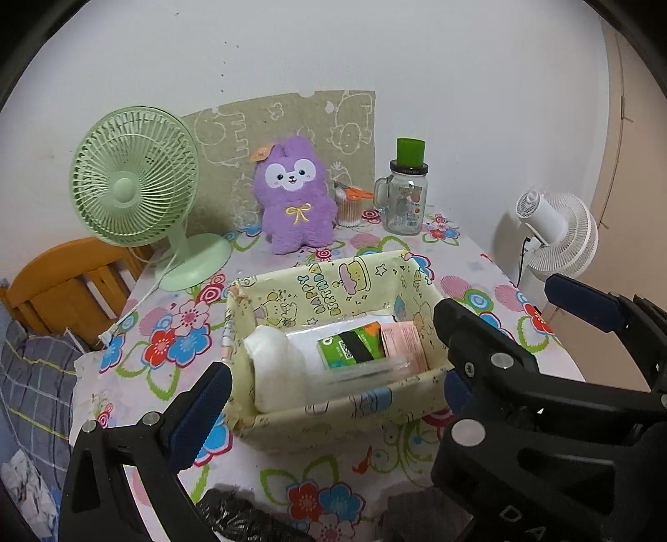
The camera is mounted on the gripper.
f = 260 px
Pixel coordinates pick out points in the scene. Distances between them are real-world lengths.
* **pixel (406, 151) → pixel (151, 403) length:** 0.545 m
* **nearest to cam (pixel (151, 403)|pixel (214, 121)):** pixel (151, 403)
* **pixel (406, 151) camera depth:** 0.389 m
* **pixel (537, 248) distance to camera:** 0.564 m
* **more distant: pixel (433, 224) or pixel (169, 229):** pixel (433, 224)
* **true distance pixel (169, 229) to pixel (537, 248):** 0.871 m
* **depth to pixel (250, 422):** 0.140 m
